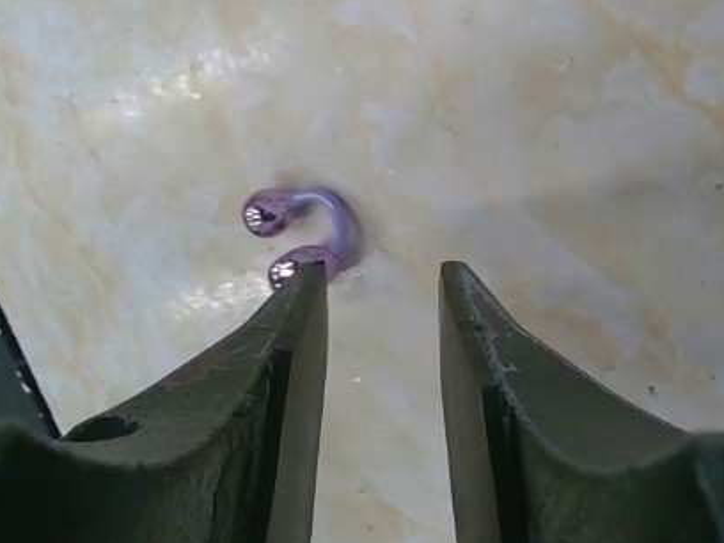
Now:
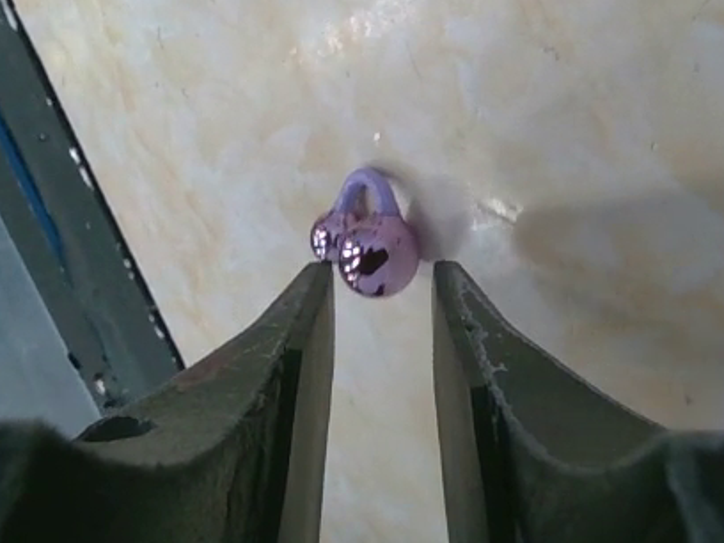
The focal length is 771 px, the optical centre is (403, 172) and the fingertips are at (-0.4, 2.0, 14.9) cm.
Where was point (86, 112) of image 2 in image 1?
out of view
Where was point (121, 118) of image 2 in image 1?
[11, 174]
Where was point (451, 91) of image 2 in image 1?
[364, 158]
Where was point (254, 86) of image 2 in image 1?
[173, 148]
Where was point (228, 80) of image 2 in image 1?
[144, 143]
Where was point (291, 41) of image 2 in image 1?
[217, 111]
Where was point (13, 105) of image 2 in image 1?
out of view
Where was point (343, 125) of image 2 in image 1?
[261, 183]
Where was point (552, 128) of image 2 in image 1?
[447, 188]
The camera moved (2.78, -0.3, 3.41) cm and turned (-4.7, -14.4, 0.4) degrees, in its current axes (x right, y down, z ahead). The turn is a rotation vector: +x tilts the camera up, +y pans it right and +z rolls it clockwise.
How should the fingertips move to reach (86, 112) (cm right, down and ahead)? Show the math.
In image 1: out of view, so can't triangulate
Estimated depth ≈ 27.4 cm
Right of the camera = (x - centre x) * depth / focal length = (86 - 403) * 27.4 / 771 = -11.3 cm
Down from the camera = (y - centre y) * depth / focal length = (112 - 172) * 27.4 / 771 = -2.1 cm
From the fingertips = (right, down, depth) - fingertips = (-11.3, -2.1, 27.4) - (-0.4, 2.0, 14.9) = (-10.9, -4.1, 12.5) cm
Between the fingers? no
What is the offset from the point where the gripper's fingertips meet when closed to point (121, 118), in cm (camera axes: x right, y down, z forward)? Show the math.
In image 1: (11, 174)
Lens distortion: small
Corrected for the turn = (11, 174) rotated by (4.7, 14.4, -0.4) degrees = (231, 115)
Parallax in x = 231 - 121 = 110 px
Pixels from centre = 231 - 403 = -172 px
Depth = (focal length * move right - pixels from centre * move ahead) / parallax = (771 * 2.78 - (-172) * 3.41) / 110 = (2143.38 - (-586.52)) / 110 = 2729.9 / 110 = 24.8 cm
Right of the camera = (x - centre x) * depth / focal length = (121 - 403) * 24.8 / 771 = -9.1 cm
Down from the camera = (y - centre y) * depth / focal length = (118 - 172) * 24.8 / 771 = -1.7 cm
From the fingertips = (right, down, depth) - fingertips = (-9.1, -1.7, 24.8) - (-0.4, 2.0, 14.9) = (-8.7, -3.7, 9.9) cm
Between the fingers? no
